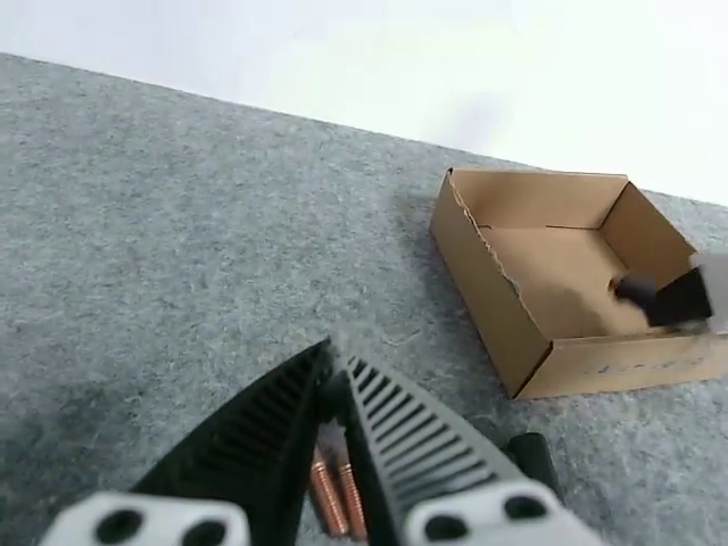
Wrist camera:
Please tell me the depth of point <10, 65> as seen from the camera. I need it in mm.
430
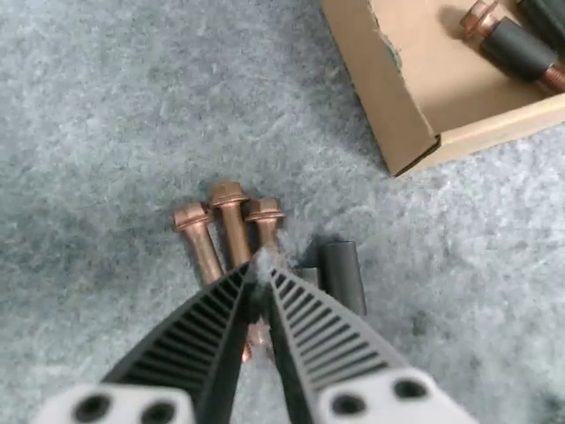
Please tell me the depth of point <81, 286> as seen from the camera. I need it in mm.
184
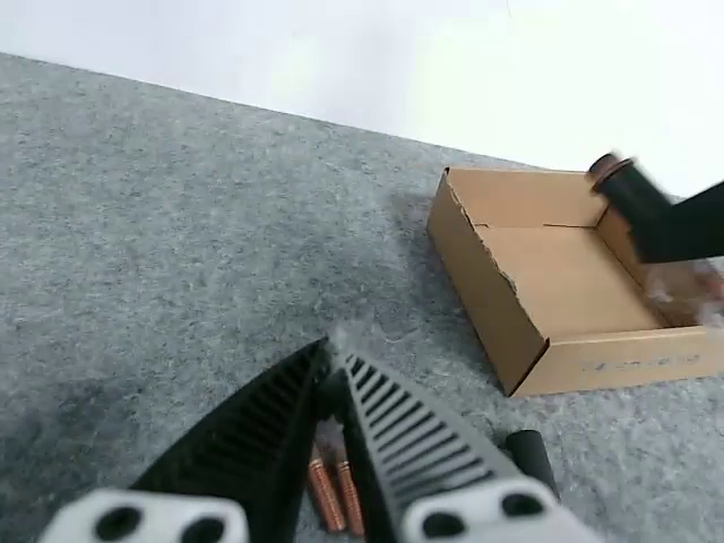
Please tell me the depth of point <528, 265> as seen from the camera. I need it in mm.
364
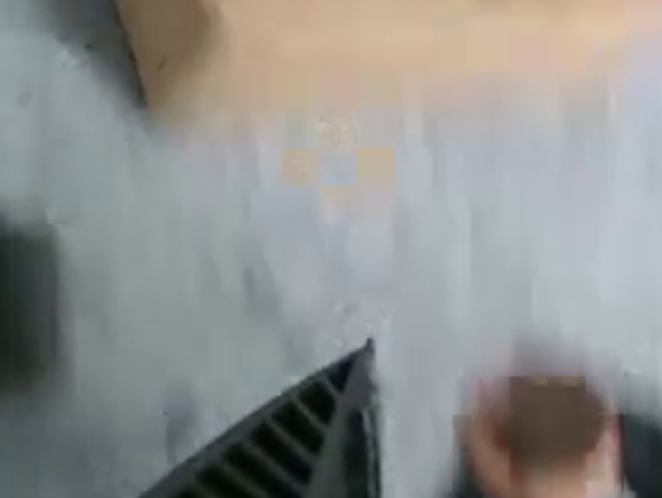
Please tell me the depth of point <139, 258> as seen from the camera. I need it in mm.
259
